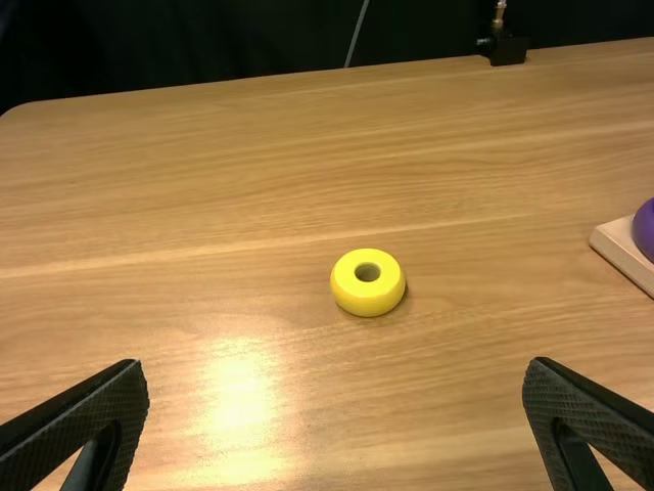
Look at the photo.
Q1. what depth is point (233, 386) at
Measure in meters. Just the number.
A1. 0.227

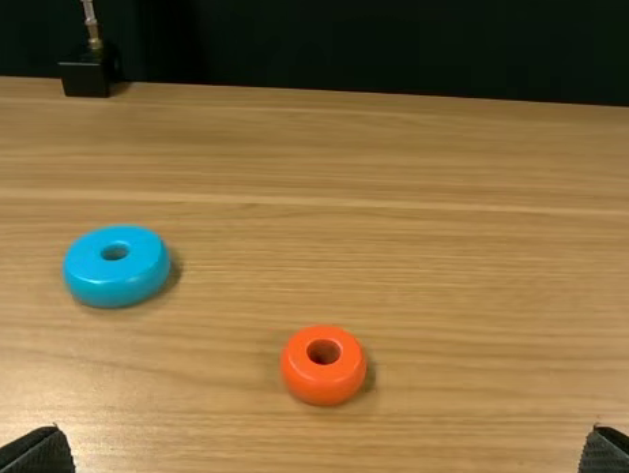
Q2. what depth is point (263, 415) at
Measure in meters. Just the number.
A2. 0.257

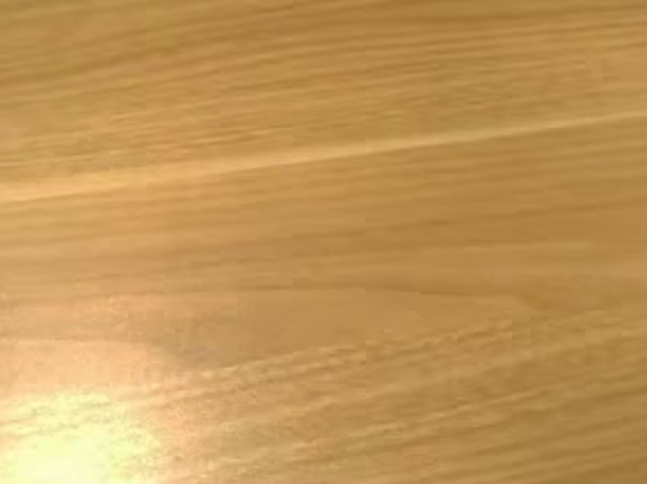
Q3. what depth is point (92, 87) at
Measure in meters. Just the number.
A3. 0.346

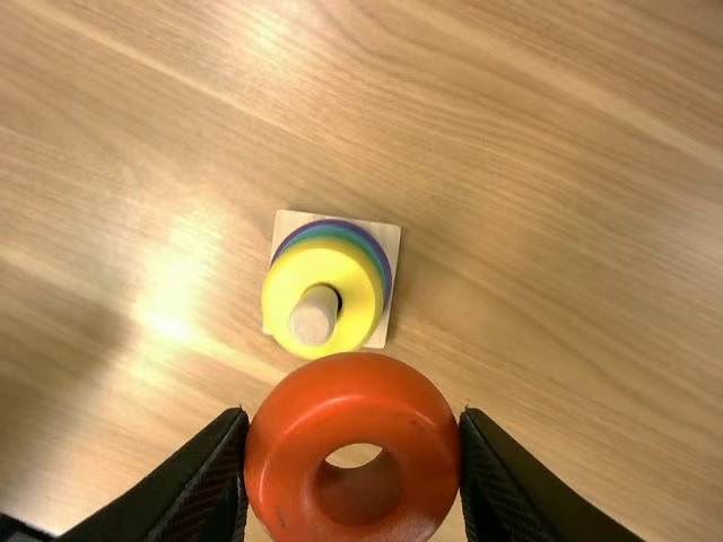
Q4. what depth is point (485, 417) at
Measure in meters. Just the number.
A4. 0.085

